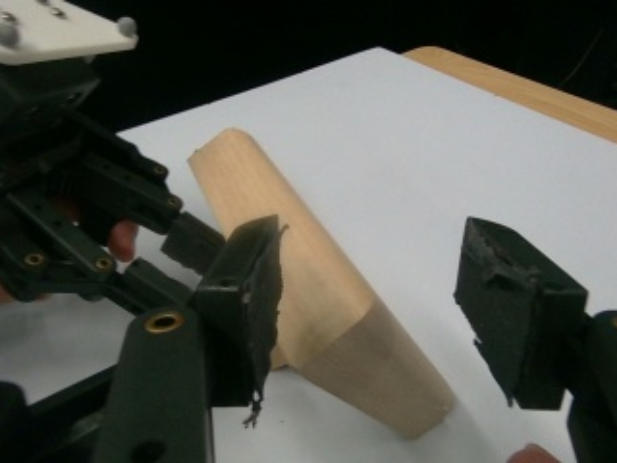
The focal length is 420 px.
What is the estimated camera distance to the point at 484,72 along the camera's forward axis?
1.727 feet

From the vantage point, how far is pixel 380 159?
37.4 cm

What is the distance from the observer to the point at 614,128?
406 mm

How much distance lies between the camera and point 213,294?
0.224 ft

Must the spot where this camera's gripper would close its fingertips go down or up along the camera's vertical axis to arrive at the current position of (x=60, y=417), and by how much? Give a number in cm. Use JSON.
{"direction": "down", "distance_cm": 2.0}

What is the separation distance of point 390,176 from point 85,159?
0.767 feet

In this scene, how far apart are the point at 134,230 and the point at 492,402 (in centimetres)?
20.2

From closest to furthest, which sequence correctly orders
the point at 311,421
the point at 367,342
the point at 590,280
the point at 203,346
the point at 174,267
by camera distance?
the point at 203,346, the point at 367,342, the point at 311,421, the point at 590,280, the point at 174,267

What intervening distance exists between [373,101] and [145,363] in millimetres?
440

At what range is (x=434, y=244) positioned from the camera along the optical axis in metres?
0.291

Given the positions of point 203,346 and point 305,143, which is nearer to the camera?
point 203,346

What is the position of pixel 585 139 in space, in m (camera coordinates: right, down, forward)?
(0.250, -0.083, 0.364)

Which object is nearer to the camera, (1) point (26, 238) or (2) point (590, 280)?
(1) point (26, 238)

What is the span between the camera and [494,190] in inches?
12.88

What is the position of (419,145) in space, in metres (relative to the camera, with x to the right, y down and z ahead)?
(0.104, -0.080, 0.385)

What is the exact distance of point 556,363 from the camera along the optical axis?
0.071m

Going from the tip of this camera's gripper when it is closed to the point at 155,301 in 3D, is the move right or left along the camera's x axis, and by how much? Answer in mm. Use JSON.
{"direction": "left", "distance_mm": 76}

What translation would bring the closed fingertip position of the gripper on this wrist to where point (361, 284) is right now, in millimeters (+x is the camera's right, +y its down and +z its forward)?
(1, 9, 10)

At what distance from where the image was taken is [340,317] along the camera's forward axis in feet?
0.372

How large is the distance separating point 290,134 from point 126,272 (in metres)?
0.288

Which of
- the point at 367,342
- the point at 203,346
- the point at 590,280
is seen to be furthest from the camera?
the point at 590,280

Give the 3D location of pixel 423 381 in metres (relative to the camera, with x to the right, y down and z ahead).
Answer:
(0.045, 0.058, 0.160)

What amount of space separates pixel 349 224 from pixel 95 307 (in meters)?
0.183

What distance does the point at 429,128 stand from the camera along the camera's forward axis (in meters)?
0.406

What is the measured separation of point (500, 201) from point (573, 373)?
0.905 ft

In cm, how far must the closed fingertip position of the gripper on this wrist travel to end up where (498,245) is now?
3.8

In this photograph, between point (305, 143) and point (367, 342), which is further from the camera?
point (305, 143)
